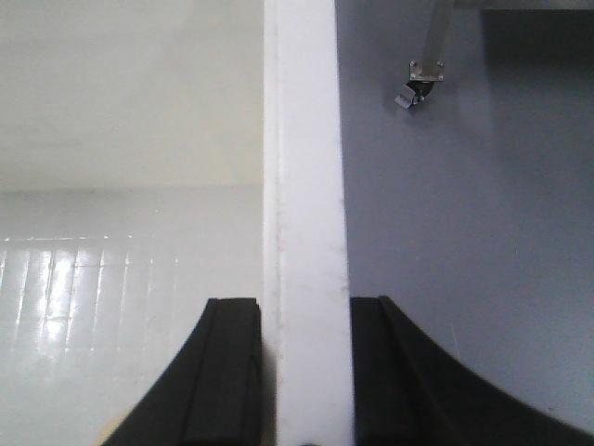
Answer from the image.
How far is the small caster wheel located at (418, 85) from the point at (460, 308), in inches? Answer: I'd say 24.4 in.
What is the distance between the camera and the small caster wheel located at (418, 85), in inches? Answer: Around 51.4 in.
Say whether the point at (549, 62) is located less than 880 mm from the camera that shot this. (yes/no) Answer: No
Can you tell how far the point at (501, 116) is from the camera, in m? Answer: Roughly 1.339 m.
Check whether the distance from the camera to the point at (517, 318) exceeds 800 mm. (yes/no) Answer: Yes
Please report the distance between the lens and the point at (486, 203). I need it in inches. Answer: About 48.5 in.
